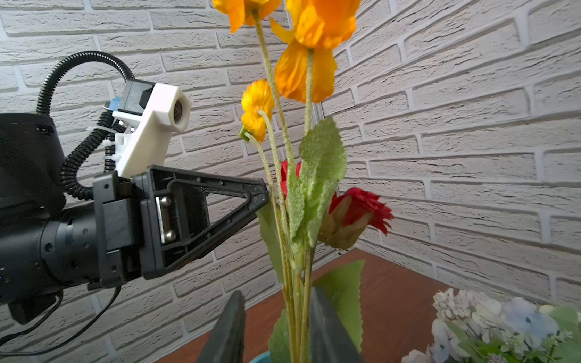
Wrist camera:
the spot at pixel (532,64) depth from viewpoint: 35 cm
distance camera to the spot at pixel (31,73): 43 cm
straight-line distance the spot at pixel (31,73) to the spot at pixel (520,119): 89 cm
3D dist the spot at pixel (472,14) to the spot at pixel (415,281): 48 cm
the spot at pixel (520,119) or the spot at pixel (178,45) in front: The spot at pixel (520,119)
farther object (the spot at pixel (254,207) | the spot at pixel (415,281)): The spot at pixel (415,281)
distance from the spot at pixel (254,207) to the spot at pixel (178,45): 58 cm
